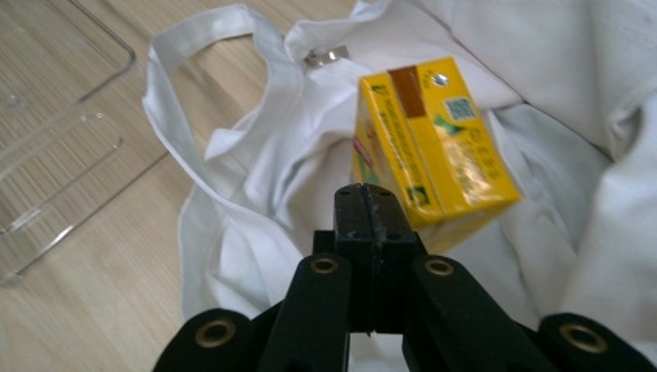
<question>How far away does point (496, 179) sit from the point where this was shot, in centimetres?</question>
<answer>~11.1 centimeters</answer>
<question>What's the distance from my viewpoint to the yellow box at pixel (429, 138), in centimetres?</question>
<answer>~11.8 centimeters</answer>
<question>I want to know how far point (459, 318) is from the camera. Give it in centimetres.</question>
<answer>~5.5 centimeters</answer>
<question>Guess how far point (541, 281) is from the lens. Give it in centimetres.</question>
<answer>~18.8 centimeters</answer>
